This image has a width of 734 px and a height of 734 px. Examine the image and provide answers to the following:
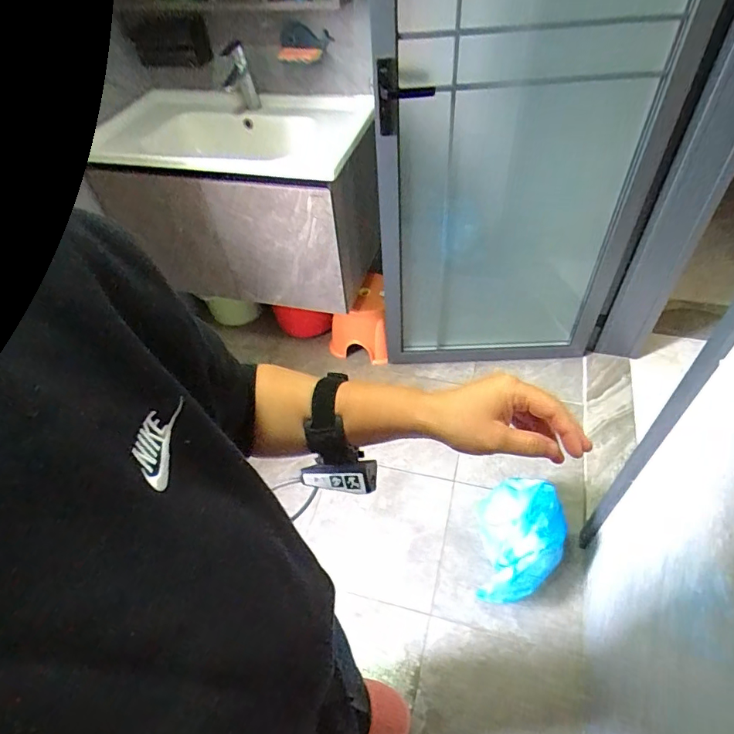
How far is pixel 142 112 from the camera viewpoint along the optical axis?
1520mm

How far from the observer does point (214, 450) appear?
0.892ft

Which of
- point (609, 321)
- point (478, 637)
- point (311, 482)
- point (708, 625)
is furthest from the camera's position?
point (609, 321)

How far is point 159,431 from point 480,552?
4.160 ft

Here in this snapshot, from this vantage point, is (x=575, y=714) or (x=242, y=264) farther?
(x=242, y=264)

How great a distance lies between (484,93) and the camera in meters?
1.226

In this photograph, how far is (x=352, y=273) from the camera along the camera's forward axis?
1.663 metres

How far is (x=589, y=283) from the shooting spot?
1.952m

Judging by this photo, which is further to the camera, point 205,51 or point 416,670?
point 205,51

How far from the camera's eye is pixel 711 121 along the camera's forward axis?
1.236 m

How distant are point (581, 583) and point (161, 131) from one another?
70.74 inches

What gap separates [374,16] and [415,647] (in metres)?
1.495

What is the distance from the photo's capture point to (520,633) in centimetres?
122.2

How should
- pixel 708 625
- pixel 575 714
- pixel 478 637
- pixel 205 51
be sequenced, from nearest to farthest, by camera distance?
pixel 708 625, pixel 575 714, pixel 478 637, pixel 205 51

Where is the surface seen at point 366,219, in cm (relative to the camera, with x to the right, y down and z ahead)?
(-0.1, -45.0, 146.8)

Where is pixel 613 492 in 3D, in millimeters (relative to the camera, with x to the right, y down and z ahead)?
(577, 294, 1126)

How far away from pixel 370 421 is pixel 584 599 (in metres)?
1.116

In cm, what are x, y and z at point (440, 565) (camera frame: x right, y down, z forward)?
(20.6, 55.3, 134.1)

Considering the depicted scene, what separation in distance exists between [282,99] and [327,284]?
58.4cm

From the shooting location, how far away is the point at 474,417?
0.394 m

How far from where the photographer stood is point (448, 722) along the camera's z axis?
1.104 metres

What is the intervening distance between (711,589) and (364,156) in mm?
1159

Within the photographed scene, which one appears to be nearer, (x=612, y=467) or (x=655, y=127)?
(x=655, y=127)
